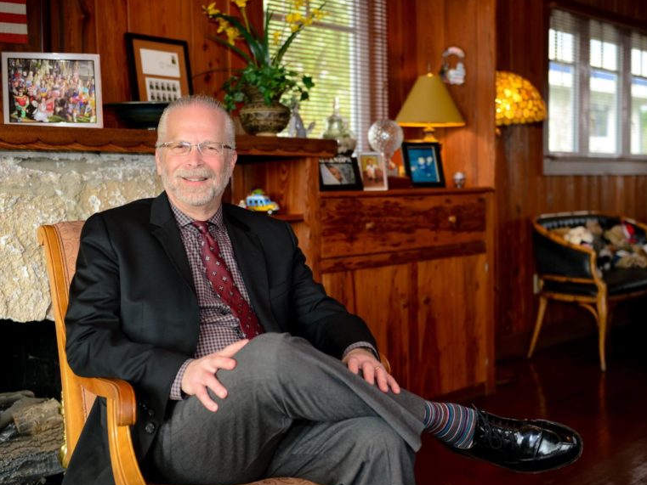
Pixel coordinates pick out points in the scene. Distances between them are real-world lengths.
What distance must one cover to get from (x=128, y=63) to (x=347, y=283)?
123 centimetres

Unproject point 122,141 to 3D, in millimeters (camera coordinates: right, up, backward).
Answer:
(-616, 311, -2288)

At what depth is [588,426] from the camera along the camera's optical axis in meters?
3.30

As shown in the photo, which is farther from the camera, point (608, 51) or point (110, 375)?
point (608, 51)

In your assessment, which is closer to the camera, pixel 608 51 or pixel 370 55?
pixel 370 55

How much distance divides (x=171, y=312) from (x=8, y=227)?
0.82m

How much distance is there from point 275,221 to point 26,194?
81 centimetres

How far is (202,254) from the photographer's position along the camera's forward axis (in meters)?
1.94

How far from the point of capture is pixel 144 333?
1.75 m

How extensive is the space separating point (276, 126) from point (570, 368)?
2.61 m

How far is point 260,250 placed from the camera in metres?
2.04

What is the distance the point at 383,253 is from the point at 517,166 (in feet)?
6.11

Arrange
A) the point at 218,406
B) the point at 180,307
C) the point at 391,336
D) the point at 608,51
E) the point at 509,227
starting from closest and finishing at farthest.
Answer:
the point at 218,406
the point at 180,307
the point at 391,336
the point at 509,227
the point at 608,51

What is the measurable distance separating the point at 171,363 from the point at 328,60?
2.50m

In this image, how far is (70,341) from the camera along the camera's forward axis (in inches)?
67.3

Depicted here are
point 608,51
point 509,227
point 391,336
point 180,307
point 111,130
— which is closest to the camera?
point 180,307

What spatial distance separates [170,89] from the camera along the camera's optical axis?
287 centimetres

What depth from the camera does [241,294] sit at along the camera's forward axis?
1955 mm

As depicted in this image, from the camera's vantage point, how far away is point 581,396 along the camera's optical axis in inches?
150

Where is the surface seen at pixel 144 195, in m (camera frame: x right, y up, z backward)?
(-0.63, 0.16, -2.62)

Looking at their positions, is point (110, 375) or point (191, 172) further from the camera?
point (191, 172)

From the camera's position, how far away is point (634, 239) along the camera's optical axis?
5.18m

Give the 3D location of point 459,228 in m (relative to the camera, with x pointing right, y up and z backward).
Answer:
(0.67, 0.07, -3.64)
